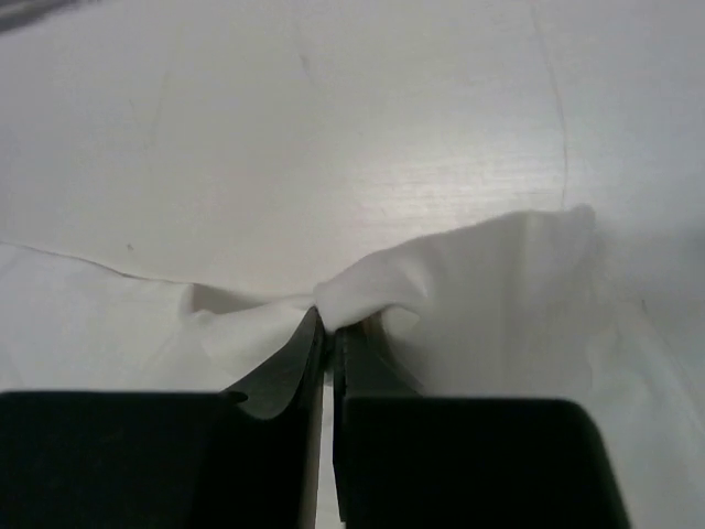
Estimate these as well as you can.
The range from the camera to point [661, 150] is 188 mm.
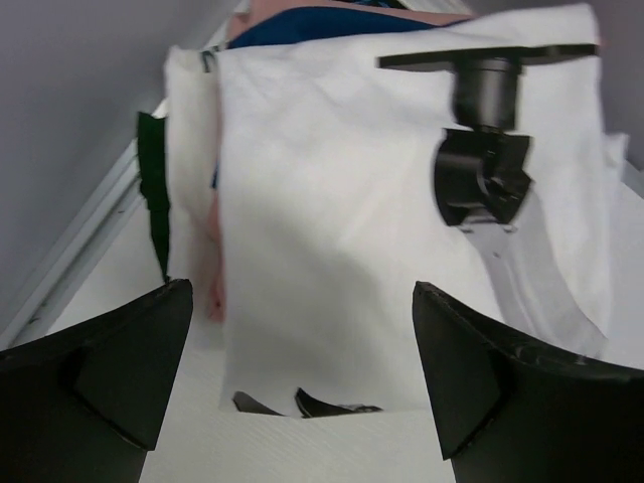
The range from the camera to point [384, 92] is 209 mm.
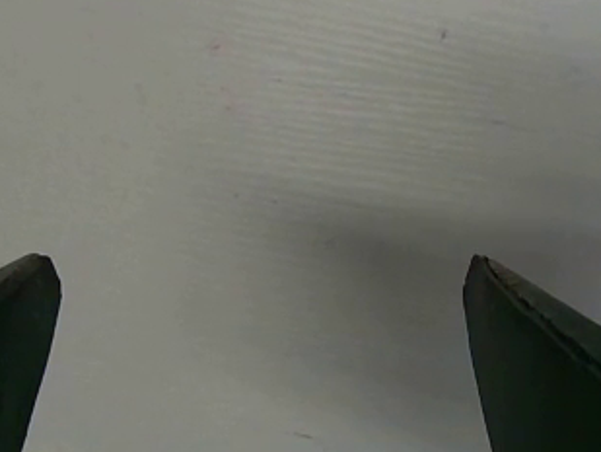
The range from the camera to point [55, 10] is 267 mm.
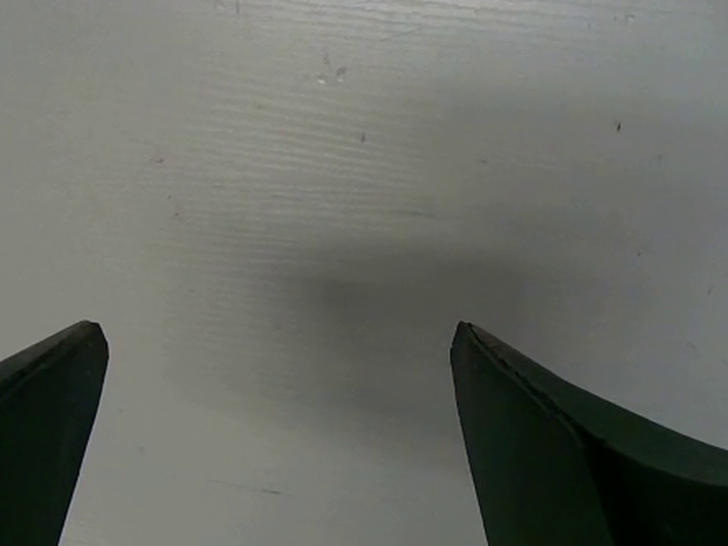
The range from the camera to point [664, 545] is 67 mm.
